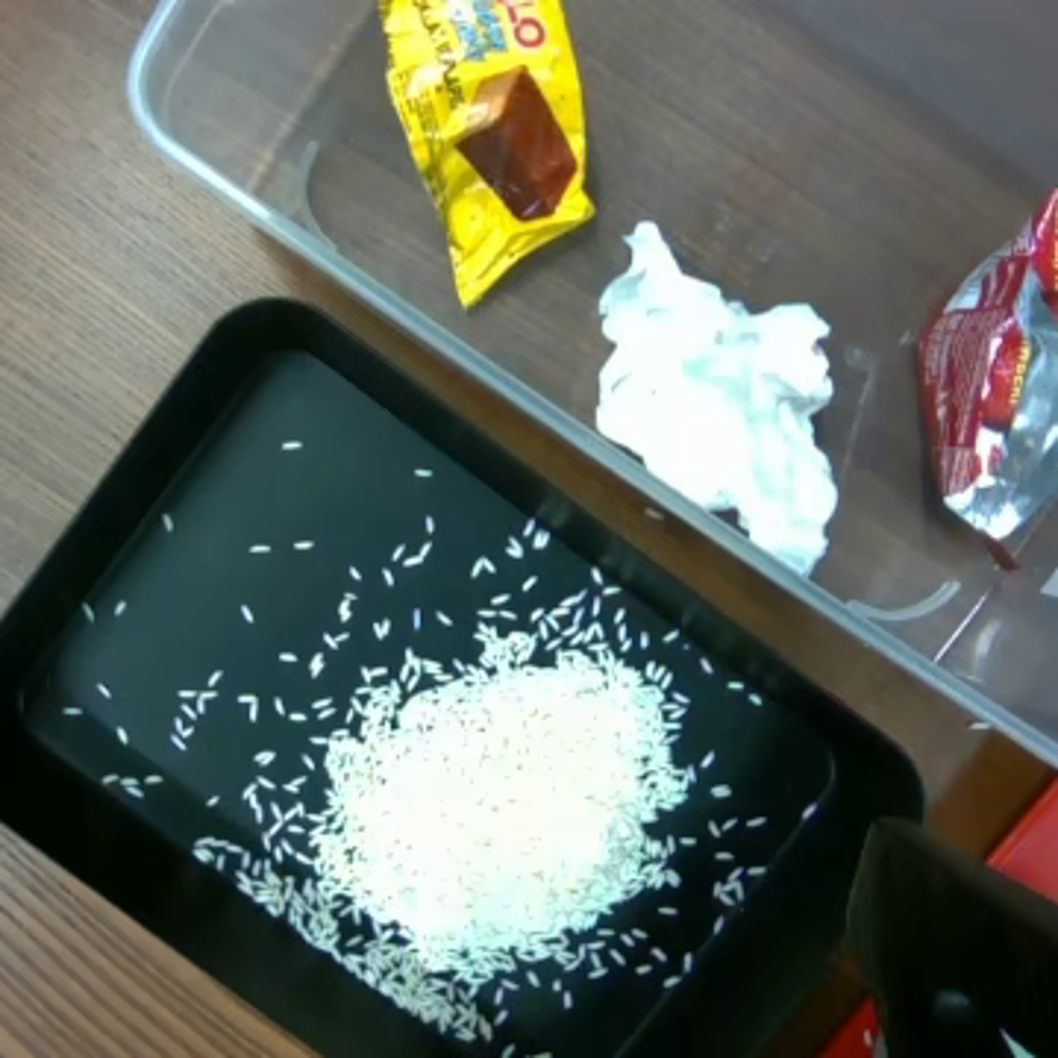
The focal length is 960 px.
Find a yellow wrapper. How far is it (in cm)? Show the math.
Location: (468, 45)
Edge pixels: (414, 155), (583, 117)
Apparent size = sqrt((583 - 414)**2 + (155 - 117)**2) = 173 px
Real size ~ 5.3 cm
Distance = focal length * real size / apparent size = 960 * 5.3 / 173 = 29.4 cm
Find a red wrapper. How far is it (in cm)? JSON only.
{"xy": [1024, 339], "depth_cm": 27.9}
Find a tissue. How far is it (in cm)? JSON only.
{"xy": [715, 371], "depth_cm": 29.6}
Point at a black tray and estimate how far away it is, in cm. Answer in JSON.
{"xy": [116, 636], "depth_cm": 33.5}
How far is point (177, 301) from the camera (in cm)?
33.2
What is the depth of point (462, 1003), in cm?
33.8
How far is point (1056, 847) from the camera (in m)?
0.331
